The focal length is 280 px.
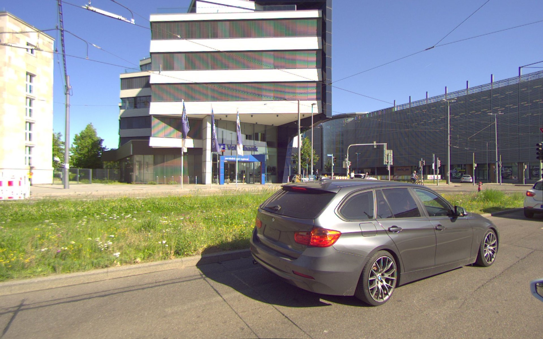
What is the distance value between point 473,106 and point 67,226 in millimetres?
89496

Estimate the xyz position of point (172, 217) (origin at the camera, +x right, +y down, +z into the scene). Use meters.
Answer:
(-2.63, 1.15, 7.21)

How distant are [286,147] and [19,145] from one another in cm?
2932

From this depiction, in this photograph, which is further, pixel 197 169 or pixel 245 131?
pixel 245 131

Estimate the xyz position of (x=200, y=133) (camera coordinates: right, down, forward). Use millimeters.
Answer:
(-9470, -4720, 36266)

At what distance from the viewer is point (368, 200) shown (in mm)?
3428

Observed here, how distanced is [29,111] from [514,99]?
88.2 m

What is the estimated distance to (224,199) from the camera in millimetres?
11380

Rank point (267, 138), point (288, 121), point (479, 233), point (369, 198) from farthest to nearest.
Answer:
point (267, 138), point (288, 121), point (479, 233), point (369, 198)

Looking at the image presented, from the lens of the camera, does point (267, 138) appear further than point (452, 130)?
No

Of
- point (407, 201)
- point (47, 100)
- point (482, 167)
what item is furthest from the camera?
point (482, 167)

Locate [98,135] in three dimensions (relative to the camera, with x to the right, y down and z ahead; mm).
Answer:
(-46253, -9262, 73581)

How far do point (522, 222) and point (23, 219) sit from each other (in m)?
14.6

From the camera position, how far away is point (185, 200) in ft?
34.4

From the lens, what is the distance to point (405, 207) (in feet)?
12.6

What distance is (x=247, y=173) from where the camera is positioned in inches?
1623

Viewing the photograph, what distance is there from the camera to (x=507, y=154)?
64829 mm

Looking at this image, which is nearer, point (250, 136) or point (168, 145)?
point (168, 145)

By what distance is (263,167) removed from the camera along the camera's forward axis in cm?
3785

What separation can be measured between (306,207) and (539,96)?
82.2 metres

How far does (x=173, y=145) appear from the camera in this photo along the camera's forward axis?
35.6 meters

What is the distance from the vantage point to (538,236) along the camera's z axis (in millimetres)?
6793

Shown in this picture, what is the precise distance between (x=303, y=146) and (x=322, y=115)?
452 inches
